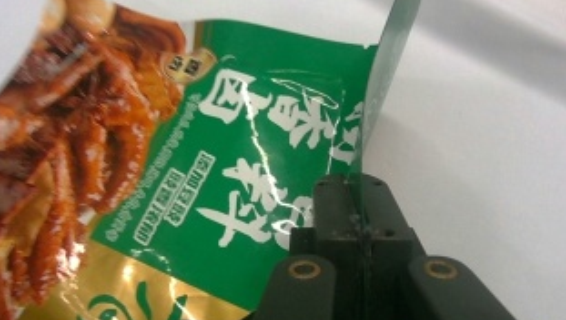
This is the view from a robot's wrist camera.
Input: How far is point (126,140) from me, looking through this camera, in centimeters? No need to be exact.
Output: 16 cm
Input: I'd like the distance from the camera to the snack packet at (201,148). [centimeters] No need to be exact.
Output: 15 cm
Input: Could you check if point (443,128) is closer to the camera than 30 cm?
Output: Yes
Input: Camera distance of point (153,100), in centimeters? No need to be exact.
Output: 16 cm
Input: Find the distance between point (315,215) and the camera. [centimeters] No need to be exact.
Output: 9 cm
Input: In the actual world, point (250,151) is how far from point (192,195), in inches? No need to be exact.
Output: 1 in
